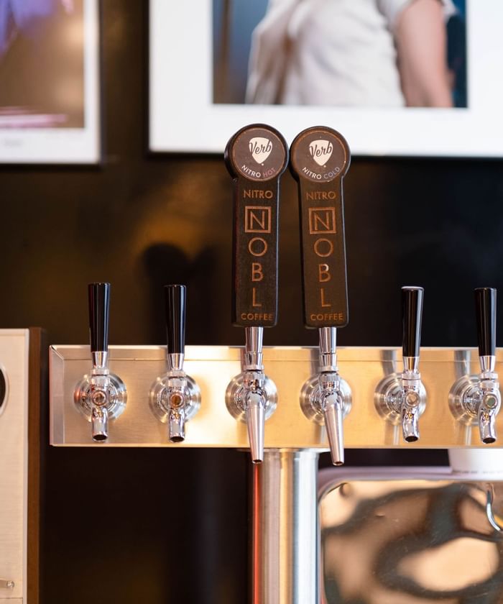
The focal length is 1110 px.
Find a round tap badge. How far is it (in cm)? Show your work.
Pixel: (257, 153)
Edge pixels: (225, 149), (287, 157)
Apparent span = sqrt((287 - 225)^2 + (157 - 149)^2) = 63 px
Actual span ≈ 6.3 cm
Depth = focal length * actual span / apparent span = 1110 * 6.3 / 63 = 111.0 cm
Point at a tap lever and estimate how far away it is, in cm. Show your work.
Pixel: (322, 224)
Edge pixels: (317, 126), (326, 326)
Apparent span = sqrt((326 - 317)^2 + (326 - 126)^2) = 200 px
Actual span ≈ 20.2 cm
Depth = focal length * actual span / apparent span = 1110 * 20.2 / 200 = 112.1 cm
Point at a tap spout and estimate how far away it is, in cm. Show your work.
Pixel: (335, 426)
Edge pixels: (333, 392), (338, 465)
Apparent span = sqrt((338 - 333)^2 + (465 - 392)^2) = 73 px
Actual span ≈ 7.4 cm
Depth = focal length * actual span / apparent span = 1110 * 7.4 / 73 = 112.5 cm
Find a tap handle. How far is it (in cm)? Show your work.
Pixel: (255, 221)
Edge pixels: (254, 325), (256, 124)
Apparent span = sqrt((256 - 254)^2 + (325 - 124)^2) = 201 px
Actual span ≈ 20.3 cm
Depth = focal length * actual span / apparent span = 1110 * 20.3 / 201 = 112.1 cm
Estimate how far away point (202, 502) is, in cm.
148.2
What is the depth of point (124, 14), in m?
1.527
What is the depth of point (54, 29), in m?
1.505
